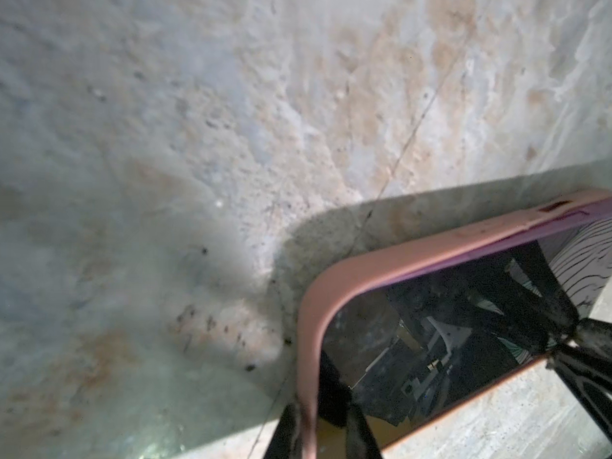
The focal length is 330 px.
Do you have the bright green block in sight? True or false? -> false
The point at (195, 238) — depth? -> around 69 mm
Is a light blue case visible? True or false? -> false
